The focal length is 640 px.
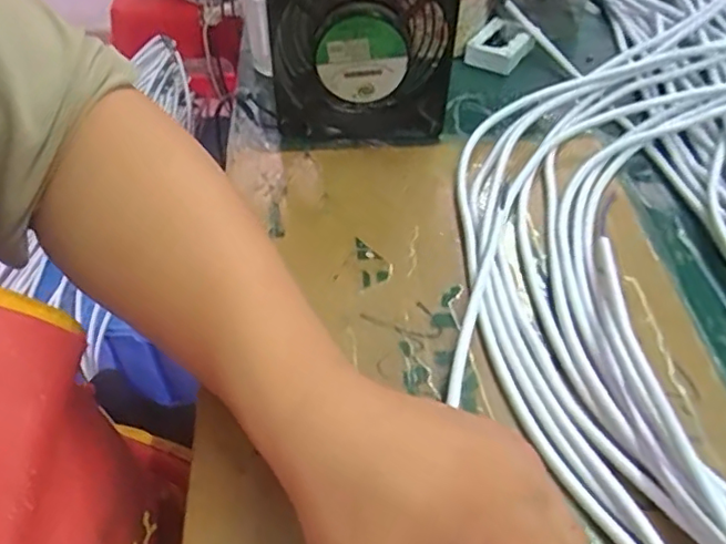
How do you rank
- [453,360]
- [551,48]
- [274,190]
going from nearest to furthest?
[453,360] < [274,190] < [551,48]

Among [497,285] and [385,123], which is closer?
[497,285]

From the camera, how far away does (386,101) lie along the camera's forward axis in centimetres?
45.7

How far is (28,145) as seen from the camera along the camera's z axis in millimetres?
279

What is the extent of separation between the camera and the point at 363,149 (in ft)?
1.522

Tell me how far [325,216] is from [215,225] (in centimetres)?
14.1

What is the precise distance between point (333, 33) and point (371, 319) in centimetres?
18.8

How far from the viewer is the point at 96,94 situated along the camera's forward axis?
0.302m

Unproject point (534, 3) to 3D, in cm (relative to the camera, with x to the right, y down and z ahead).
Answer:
(15.3, -24.1, 59.8)

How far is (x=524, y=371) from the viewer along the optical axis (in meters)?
0.326

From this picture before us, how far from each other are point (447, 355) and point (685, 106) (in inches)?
10.31

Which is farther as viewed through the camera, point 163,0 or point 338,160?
point 163,0

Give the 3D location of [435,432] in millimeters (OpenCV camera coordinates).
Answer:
(25, 56, 220)

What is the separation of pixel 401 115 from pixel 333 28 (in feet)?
0.283

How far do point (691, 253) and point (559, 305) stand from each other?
0.312 feet

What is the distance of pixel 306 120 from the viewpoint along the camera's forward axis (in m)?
0.468

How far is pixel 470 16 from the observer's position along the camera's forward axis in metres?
0.524

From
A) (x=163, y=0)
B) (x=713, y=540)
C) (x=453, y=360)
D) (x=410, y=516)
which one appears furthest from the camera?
(x=163, y=0)

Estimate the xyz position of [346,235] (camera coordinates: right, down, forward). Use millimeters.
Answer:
(-11, -23, 400)

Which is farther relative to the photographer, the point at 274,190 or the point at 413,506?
the point at 274,190

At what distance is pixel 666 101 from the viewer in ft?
1.496

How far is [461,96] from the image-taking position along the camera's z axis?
50.2 cm

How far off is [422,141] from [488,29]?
5.43 inches
